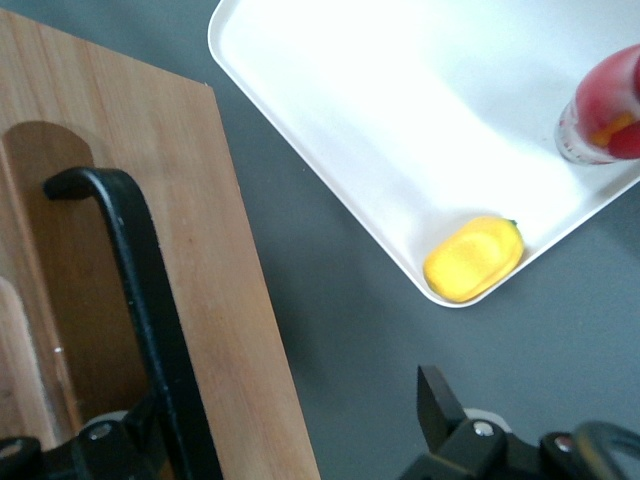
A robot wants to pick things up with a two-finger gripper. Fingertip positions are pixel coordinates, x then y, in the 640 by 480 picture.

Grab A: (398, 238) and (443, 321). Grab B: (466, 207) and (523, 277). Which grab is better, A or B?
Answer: B

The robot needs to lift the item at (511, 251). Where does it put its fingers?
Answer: [[447, 220], [499, 291]]

